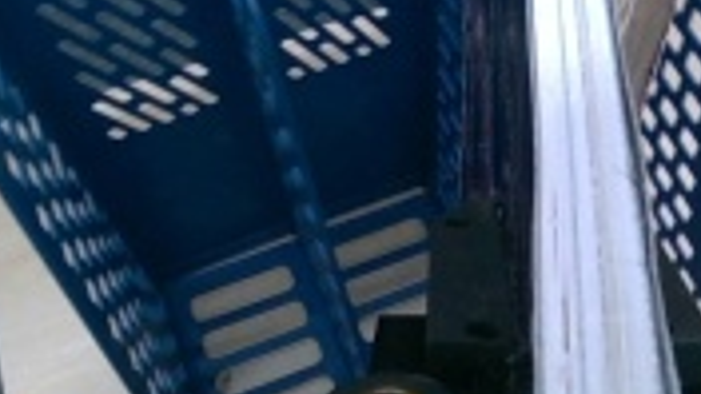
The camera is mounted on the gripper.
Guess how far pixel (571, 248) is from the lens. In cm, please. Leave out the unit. 7.2
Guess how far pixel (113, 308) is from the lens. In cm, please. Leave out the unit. 33.8
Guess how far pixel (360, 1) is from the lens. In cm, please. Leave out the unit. 38.0
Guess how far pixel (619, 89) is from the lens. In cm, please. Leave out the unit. 8.0
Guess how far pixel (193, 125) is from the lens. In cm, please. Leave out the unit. 40.8
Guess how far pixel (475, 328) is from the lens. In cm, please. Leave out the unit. 8.4
